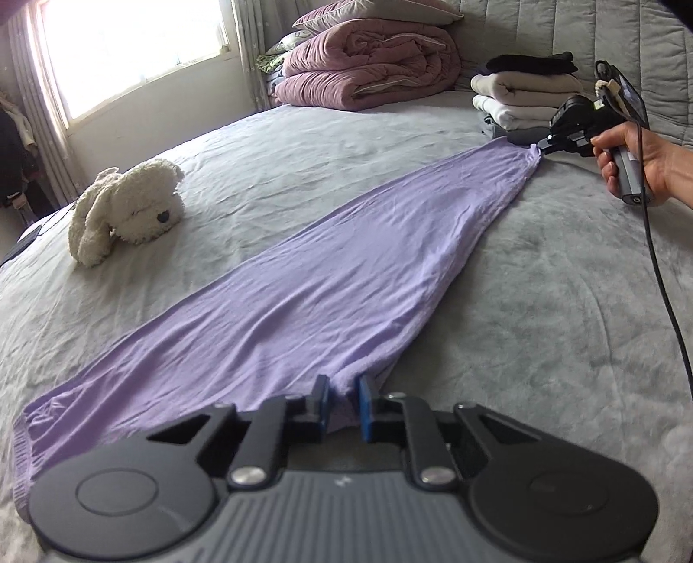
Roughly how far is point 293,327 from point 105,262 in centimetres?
38.3

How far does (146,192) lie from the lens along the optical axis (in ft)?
1.251

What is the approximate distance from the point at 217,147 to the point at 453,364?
37.43 inches

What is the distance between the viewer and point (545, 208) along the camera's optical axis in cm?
28.2

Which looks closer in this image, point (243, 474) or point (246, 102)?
point (243, 474)

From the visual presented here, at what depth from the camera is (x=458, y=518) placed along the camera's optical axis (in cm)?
4.7

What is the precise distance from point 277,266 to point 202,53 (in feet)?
8.603

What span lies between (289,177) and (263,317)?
30.8cm

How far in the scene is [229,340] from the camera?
21.9 cm

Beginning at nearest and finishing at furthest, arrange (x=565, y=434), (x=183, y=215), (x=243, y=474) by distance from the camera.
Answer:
(x=243, y=474)
(x=565, y=434)
(x=183, y=215)

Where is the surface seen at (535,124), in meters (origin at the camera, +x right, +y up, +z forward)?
(0.338, 0.317, 0.426)

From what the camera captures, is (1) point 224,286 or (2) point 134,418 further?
(1) point 224,286

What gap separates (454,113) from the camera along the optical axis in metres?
0.645

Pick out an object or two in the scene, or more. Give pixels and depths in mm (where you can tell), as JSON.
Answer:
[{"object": "quilted headboard", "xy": [607, 39]}, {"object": "shirt", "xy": [302, 295], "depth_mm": 241}, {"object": "plush dog", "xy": [126, 210], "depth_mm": 376}, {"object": "comforter", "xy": [368, 65], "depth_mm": 795}, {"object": "bedcover", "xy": [541, 303], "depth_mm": 196}]

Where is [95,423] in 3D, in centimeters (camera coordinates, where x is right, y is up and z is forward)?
(-17.3, -8.3, 16.6)

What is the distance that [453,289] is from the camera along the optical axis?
8.77 inches

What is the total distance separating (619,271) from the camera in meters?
0.199

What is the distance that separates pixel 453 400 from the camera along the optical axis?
15.9 centimetres
